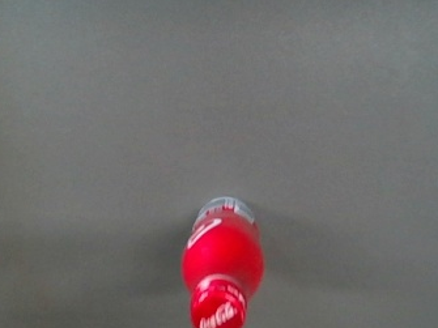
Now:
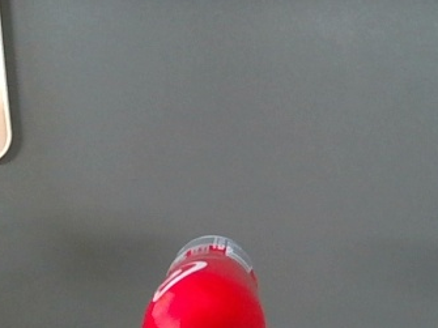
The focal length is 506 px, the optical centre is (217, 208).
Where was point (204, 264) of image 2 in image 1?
moved
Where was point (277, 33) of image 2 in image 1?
[315, 60]
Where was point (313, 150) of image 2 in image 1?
[367, 211]
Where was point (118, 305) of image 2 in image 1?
out of view
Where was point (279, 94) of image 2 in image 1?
[319, 140]
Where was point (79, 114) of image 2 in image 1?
[57, 177]
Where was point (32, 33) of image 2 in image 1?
out of view
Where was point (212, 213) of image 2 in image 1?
hidden
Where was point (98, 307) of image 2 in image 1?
out of view
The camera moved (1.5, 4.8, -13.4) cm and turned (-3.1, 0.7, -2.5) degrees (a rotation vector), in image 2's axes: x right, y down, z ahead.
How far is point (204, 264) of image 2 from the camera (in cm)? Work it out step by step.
In image 1: it moved, so can't triangulate
Depth ≈ 20.7 cm
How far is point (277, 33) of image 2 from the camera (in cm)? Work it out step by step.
In image 1: (315, 60)
Lens distortion: small
Without the rotation = (315, 60) rotated by (3.1, -0.7, 2.5) degrees = (317, 35)
Shift in x = 317 − 277 = 40 px
Pixels from centre = 317 − 217 = 100 px
Depth = (focal length × move right − pixels from centre × move ahead) / shift = (506 × 1.5 − 100 × (-13.4)) / 40 = (759 − (-1340)) / 40 = 2099 / 40 = 52.5 cm
